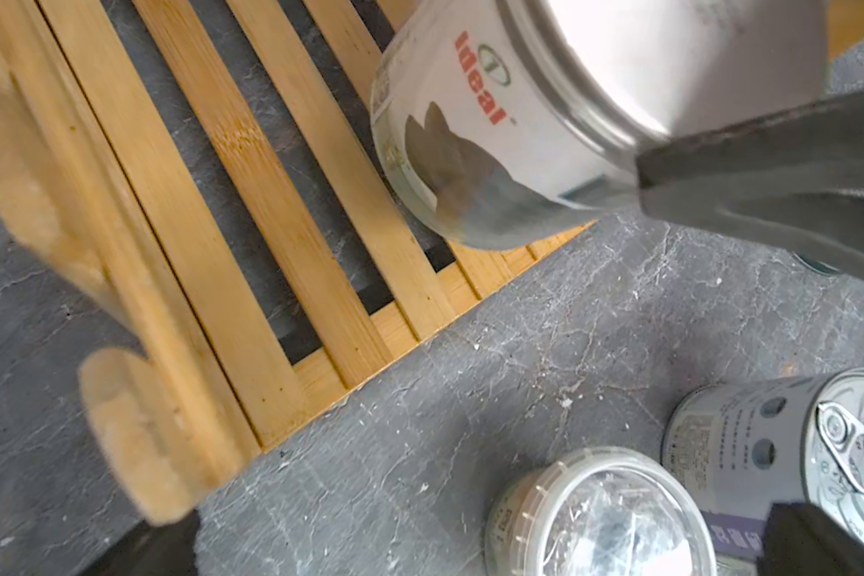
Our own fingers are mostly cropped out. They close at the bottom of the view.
[request] Within 4 cm, is the end effector aimed at the white-lidded jar located at column 597, row 542?
[reply] No
[request] If the gripper moves 4 cm in the direction it points, is it still short of the white-lidded jar located at column 597, row 542, or not?
[reply] Yes
